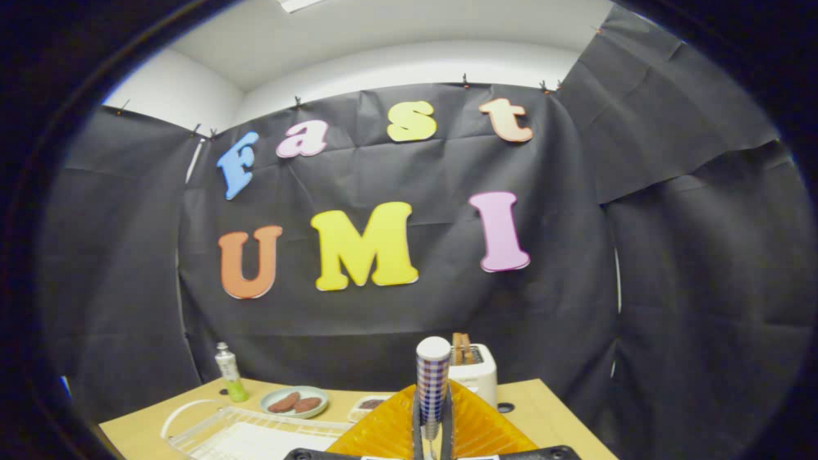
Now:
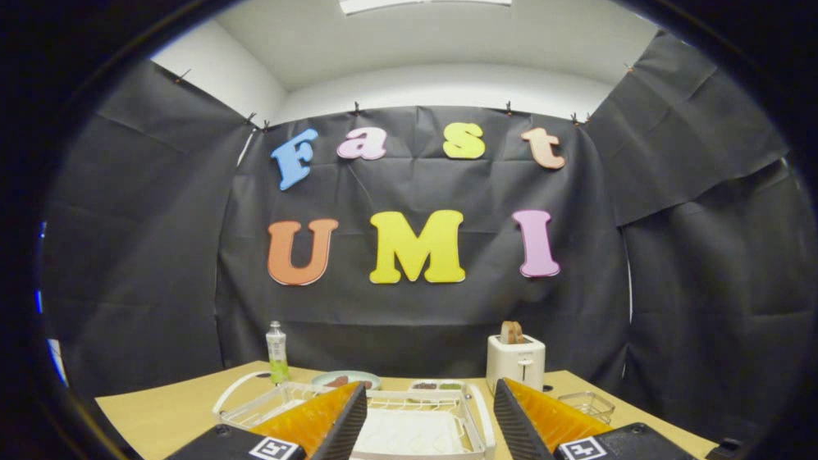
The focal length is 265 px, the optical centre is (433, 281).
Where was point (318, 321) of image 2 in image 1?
[274, 334]
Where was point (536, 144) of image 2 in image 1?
[497, 116]
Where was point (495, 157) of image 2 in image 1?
[449, 136]
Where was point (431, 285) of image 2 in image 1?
[381, 289]
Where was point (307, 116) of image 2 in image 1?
[253, 117]
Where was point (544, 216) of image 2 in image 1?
[508, 198]
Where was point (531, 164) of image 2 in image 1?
[492, 139]
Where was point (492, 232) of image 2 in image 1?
[447, 222]
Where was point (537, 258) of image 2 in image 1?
[501, 249]
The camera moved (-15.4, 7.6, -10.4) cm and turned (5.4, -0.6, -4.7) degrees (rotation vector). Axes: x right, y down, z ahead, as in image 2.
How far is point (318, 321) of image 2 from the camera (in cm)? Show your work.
Match in image 1: (274, 334)
Lens distortion: too large to triangulate
Depth by eye ≈ 88.6 cm
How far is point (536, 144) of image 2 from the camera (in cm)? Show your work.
Match in image 1: (497, 116)
Lens distortion: too large to triangulate
Depth by eye ≈ 101.7 cm
